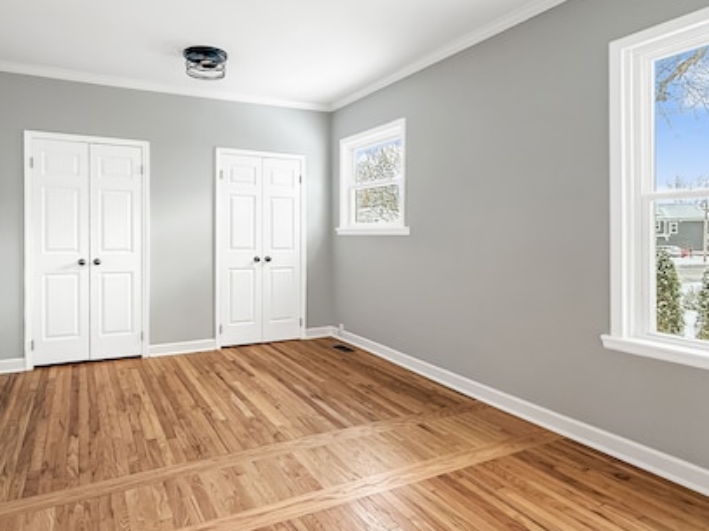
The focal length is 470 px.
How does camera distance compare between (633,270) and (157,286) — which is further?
(157,286)

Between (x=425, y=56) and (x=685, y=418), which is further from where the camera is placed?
(x=425, y=56)

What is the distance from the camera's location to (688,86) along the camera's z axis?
2.45 metres

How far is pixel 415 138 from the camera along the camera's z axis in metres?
4.07

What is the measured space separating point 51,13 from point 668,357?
4.13m

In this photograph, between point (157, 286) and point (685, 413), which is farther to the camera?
point (157, 286)

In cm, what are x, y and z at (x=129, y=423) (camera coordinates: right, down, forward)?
(-144, 100, 291)

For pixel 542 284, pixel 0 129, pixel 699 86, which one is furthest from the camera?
pixel 0 129

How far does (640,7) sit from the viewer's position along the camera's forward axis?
2489 mm

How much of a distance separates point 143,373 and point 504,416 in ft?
9.42

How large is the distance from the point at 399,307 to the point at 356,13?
246cm

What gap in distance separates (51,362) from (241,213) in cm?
225

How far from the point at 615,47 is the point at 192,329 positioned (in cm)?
411

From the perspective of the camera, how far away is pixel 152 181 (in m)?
4.36

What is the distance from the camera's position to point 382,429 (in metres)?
2.97

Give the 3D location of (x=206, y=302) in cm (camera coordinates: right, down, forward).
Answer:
(-154, 36, 472)

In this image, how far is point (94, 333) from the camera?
13.8 feet

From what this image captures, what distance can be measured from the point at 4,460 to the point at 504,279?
10.4 ft

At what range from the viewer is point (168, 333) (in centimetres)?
453

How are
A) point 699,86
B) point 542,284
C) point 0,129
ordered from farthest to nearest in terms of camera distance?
point 0,129 → point 542,284 → point 699,86

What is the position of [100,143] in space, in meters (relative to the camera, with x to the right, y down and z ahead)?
(-2.38, -1.14, 4.09)

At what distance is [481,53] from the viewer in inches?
134

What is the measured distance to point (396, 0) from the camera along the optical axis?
291 centimetres
